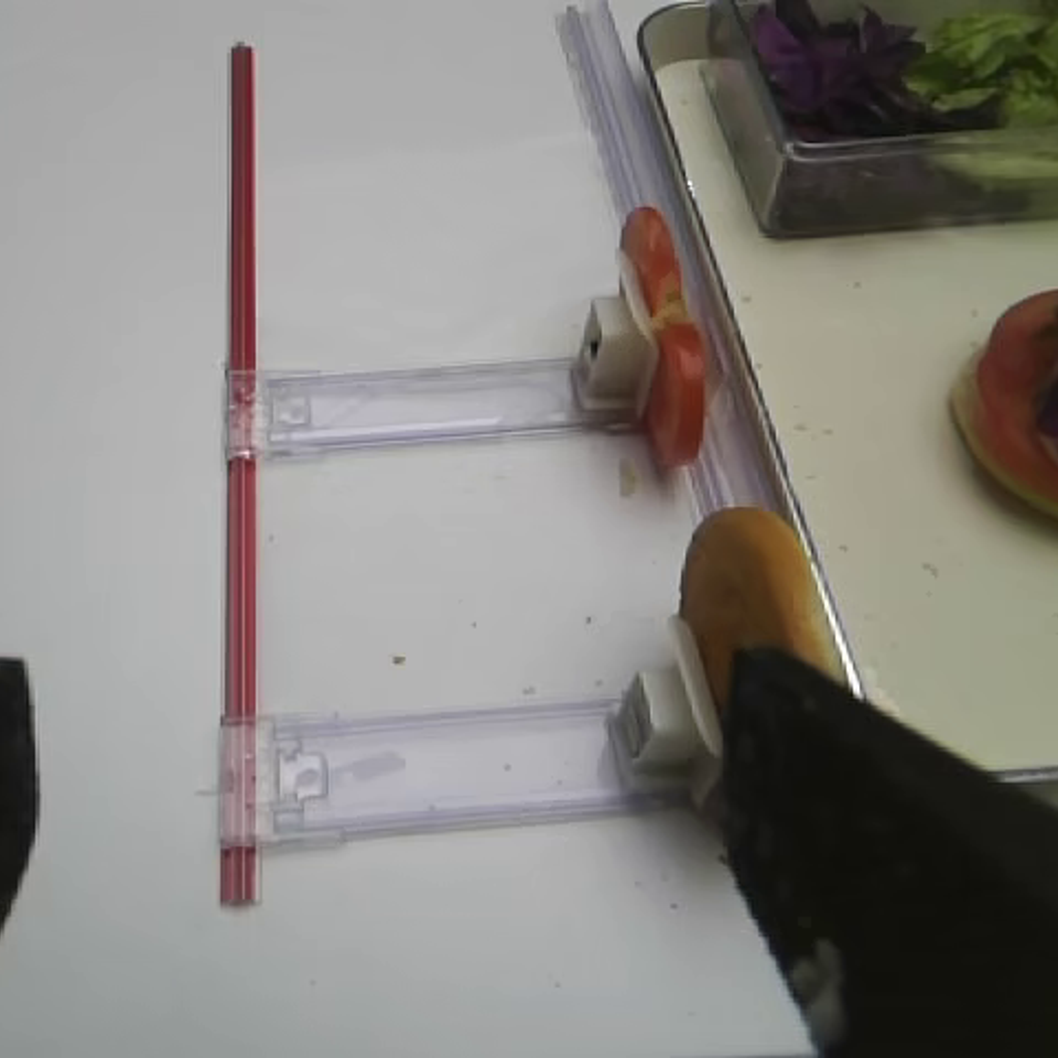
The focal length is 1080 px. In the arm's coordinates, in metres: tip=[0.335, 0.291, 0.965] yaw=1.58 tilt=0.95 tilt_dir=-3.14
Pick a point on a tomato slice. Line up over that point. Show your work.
Tomato slice: pixel (1023, 347)
Going straight down, the gripper lands at: (369, 1002)
Offset right in the picture: about 0.229 m
Offset up in the picture: about 0.200 m
Picture right, in the arm's axes = (cos(yaw), sin(yaw)) = (cos(1.58), sin(1.58)) = (-0.009, 1.000)
Picture up, in the arm's axes = (-sin(yaw), cos(yaw)) = (-1.000, -0.009)
Move = offset right * picture right + offset up * picture up = 0.229 * (-0.009, 1.000) + 0.200 * (-1.000, -0.009) = (-0.202, 0.227) m
New position = tip + move = (0.335, 0.291) + (-0.202, 0.227) = (0.133, 0.518) m
Distance to move = sqrt((-0.202)^2 + 0.227^2) = 0.304 m
Lined up before the move (within 0.02 m)? 0.304 >= 0.02, so no
